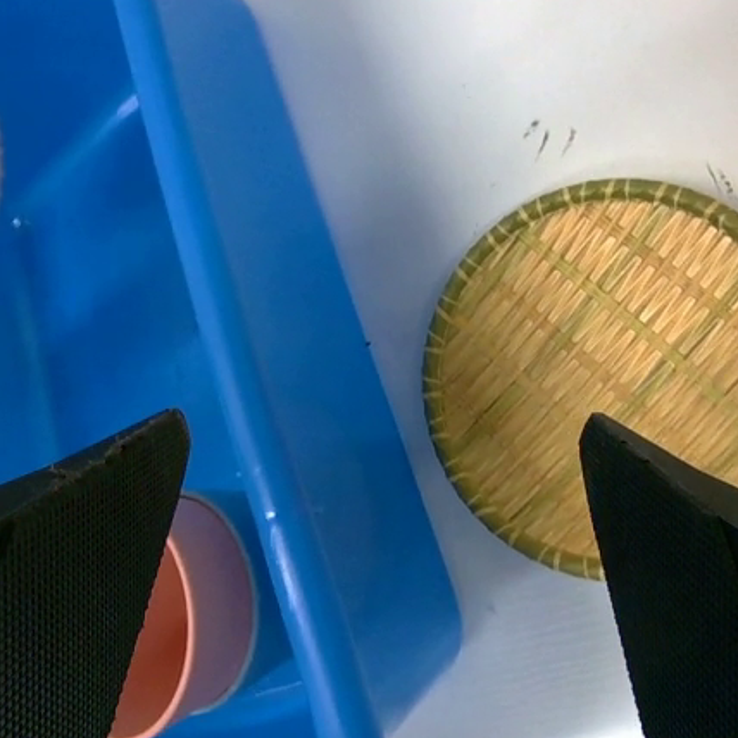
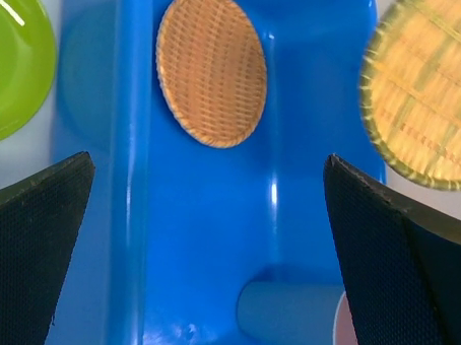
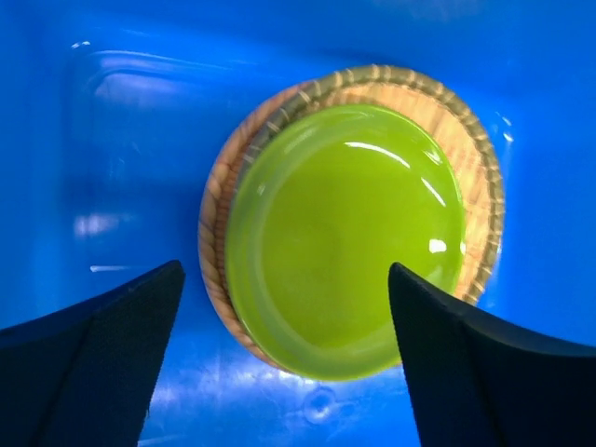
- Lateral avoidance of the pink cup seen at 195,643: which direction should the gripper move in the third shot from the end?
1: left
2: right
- 2
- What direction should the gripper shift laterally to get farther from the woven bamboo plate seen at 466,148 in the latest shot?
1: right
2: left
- 2
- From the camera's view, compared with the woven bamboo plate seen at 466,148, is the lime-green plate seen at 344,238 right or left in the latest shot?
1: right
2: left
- 2
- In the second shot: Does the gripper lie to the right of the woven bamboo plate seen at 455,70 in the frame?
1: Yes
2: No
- 2
